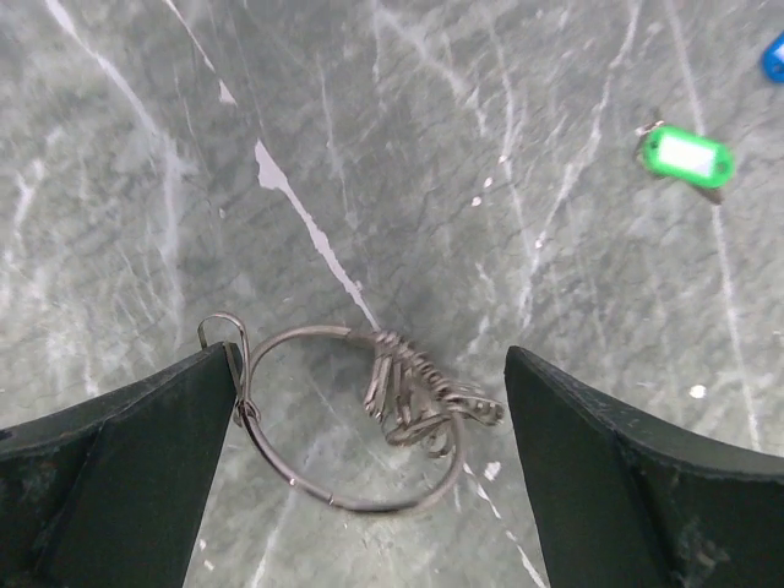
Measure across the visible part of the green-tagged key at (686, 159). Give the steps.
True size: about 2.3 cm
Endpoints: (681, 179), (694, 134)
Apparent size = sqrt((694 - 681)^2 + (179 - 134)^2) = 47 px
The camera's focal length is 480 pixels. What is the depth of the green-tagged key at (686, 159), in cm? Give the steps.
Depth = focal length * true size / apparent size = 480 * 2.3 / 47 = 23.5 cm
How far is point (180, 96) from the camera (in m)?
0.197
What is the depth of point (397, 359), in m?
0.208
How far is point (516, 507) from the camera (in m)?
0.216
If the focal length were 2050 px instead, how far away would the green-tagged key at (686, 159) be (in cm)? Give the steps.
Depth = focal length * true size / apparent size = 2050 * 2.3 / 47 = 100.3 cm
